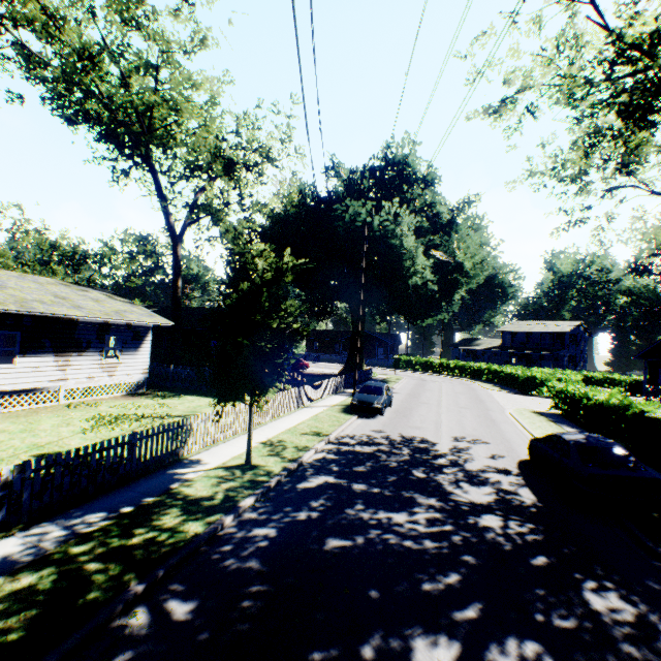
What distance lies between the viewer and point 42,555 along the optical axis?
574cm

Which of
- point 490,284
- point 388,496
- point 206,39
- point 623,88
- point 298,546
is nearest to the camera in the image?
point 298,546

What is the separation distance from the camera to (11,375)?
48.2 feet

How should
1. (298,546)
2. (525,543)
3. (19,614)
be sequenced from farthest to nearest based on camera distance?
(525,543), (298,546), (19,614)

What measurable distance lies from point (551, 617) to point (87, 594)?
716cm

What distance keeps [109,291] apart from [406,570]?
25166 millimetres

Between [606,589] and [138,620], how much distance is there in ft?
25.6

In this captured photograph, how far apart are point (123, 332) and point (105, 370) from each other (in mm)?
2388

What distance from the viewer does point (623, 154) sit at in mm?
17125

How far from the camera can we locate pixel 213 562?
19.7ft

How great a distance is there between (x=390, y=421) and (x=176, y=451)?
1100cm

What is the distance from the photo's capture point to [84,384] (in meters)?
17.8

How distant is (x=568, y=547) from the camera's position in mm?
7188

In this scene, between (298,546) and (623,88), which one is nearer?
(298,546)

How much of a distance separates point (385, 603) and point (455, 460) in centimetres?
804

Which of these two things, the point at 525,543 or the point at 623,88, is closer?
the point at 525,543

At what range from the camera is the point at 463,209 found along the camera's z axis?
43969 mm

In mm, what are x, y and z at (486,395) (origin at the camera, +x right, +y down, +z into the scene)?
(14728, 6076, 31109)

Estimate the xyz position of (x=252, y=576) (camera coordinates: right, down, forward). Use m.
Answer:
(-1.34, 4.25, 5.70)

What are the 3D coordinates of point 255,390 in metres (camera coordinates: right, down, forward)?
(-2.31, 1.86, 10.18)

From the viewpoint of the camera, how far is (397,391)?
2941 cm

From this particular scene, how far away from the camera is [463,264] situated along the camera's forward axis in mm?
35906

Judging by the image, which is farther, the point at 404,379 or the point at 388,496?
the point at 404,379
